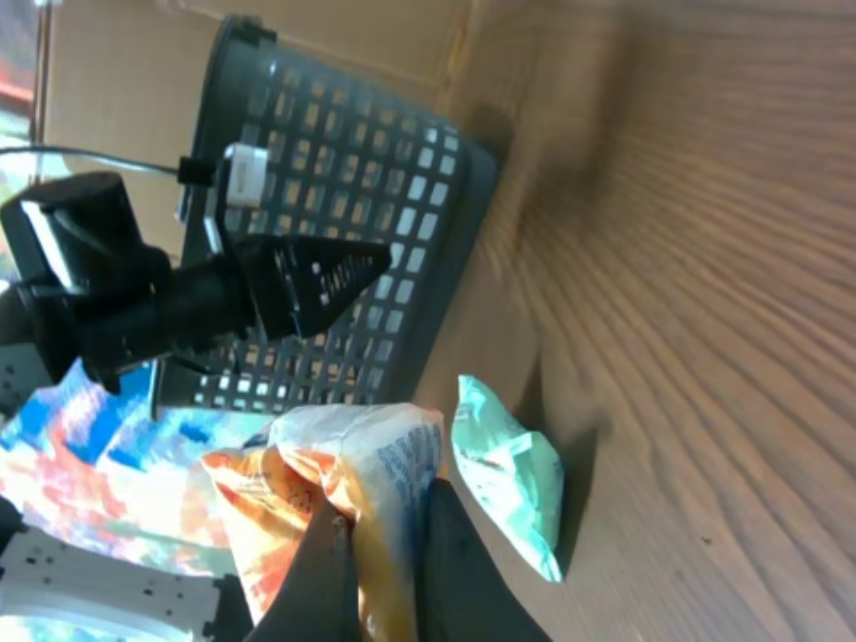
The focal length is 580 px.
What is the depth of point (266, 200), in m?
0.516
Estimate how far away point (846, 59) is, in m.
0.211
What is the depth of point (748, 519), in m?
0.205
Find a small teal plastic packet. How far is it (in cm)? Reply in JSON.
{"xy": [509, 462], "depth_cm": 31.2}
